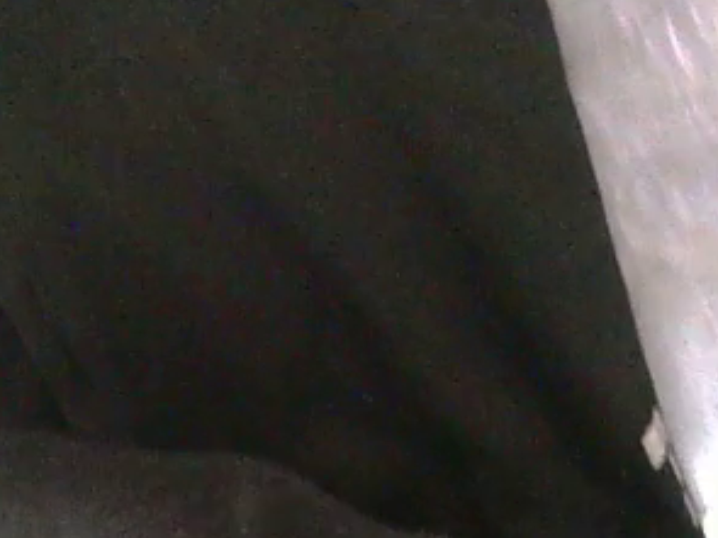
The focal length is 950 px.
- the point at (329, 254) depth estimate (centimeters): 21
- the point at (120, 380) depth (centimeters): 23
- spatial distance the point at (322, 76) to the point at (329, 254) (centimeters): 4
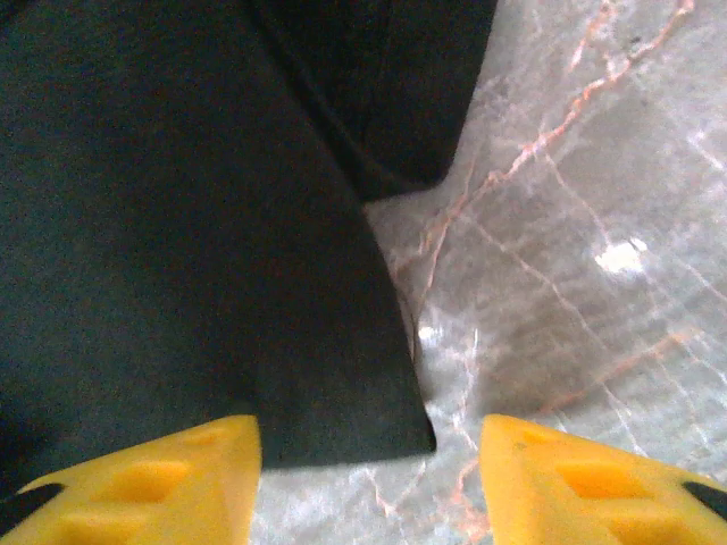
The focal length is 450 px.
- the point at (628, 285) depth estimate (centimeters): 8
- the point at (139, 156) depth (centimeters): 8
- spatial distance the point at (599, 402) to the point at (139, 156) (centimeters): 10
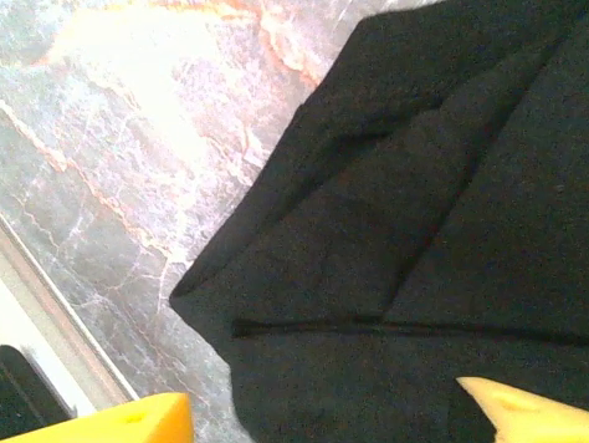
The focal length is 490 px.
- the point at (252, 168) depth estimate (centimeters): 15
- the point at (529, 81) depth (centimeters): 12
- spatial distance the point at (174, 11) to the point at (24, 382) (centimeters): 14
